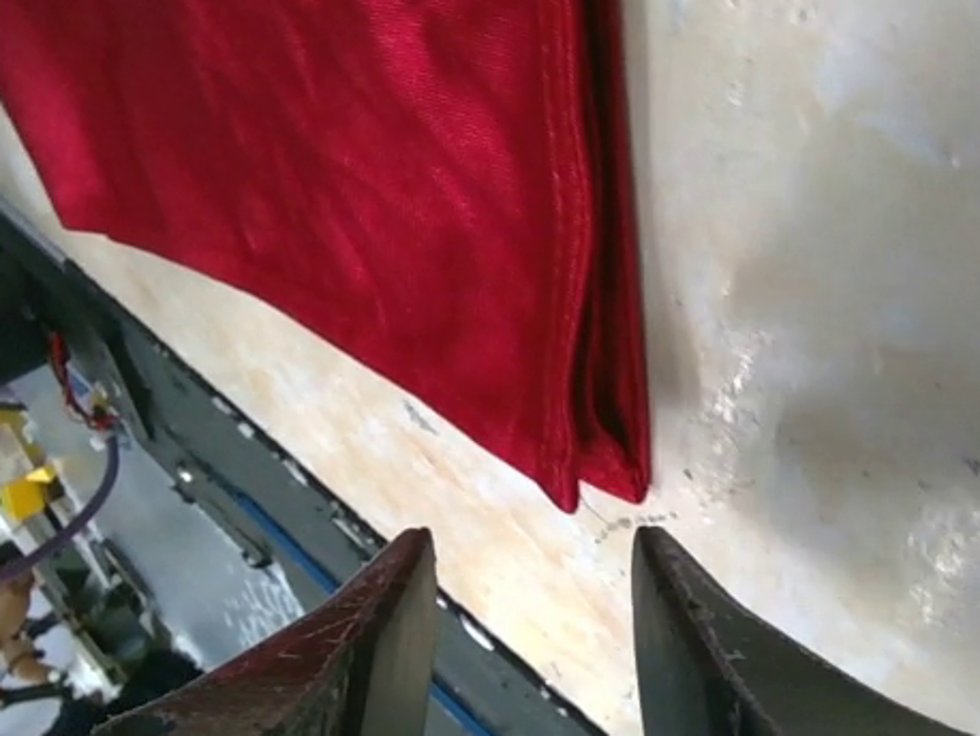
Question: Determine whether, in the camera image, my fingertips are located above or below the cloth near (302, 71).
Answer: below

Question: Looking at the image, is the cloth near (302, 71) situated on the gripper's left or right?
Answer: left

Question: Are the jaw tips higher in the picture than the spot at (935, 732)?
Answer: yes

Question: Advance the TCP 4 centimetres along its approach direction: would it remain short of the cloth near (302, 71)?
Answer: yes

